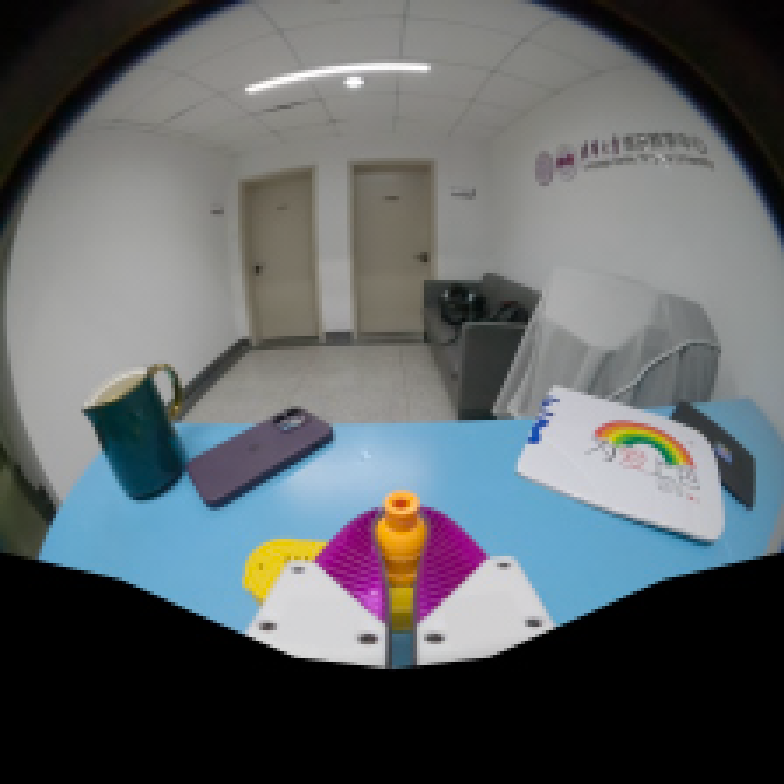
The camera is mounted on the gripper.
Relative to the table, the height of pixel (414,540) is 92 mm.
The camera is 207 mm above the table.
